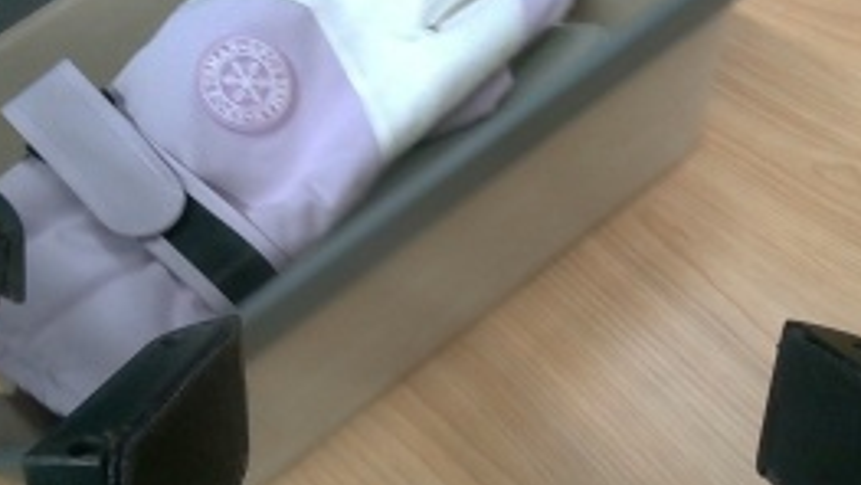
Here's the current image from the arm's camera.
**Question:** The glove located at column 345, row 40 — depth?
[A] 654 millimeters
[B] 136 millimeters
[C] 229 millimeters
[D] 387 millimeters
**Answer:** C

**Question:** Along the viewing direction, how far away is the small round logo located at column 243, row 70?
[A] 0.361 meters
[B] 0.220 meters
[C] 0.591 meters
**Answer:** B

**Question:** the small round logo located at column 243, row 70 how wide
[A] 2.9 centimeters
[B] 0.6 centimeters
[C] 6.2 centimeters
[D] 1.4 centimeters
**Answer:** A

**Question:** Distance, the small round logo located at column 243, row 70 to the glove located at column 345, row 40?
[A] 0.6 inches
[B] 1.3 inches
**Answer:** B

